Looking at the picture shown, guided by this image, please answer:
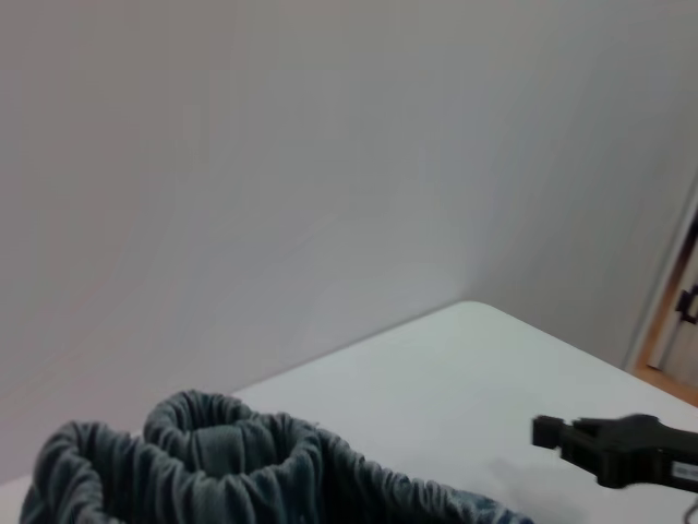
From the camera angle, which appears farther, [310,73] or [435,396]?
[435,396]

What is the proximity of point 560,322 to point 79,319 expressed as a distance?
2.423ft

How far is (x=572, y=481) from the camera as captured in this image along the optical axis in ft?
1.680

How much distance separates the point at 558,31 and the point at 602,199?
312 mm

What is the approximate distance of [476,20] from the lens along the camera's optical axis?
21.68 inches

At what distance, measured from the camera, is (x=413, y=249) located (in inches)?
25.43

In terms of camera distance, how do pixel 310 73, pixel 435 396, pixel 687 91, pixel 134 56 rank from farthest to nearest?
1. pixel 687 91
2. pixel 435 396
3. pixel 310 73
4. pixel 134 56

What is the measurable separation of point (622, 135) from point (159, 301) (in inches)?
24.87

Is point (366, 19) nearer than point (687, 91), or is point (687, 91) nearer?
point (366, 19)

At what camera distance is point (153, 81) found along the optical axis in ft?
1.270

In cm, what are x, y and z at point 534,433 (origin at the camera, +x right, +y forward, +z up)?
(13.8, 47.9, -12.1)

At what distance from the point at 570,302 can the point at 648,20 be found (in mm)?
400

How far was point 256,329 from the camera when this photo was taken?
54.7 centimetres

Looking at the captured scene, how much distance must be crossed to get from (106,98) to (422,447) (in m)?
0.343

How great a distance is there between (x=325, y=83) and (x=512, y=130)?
0.261m

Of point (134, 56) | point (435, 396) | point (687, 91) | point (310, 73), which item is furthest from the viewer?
point (687, 91)

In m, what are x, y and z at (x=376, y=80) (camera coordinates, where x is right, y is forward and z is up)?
(0.027, 0.507, 0.140)

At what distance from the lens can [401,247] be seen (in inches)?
24.80

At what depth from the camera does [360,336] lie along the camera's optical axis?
655 mm

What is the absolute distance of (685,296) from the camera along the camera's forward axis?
1.722m

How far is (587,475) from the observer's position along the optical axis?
0.521 meters

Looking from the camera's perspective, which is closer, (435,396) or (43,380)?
(43,380)

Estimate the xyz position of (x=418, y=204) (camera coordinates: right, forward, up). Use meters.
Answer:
(0.071, 0.617, 0.056)
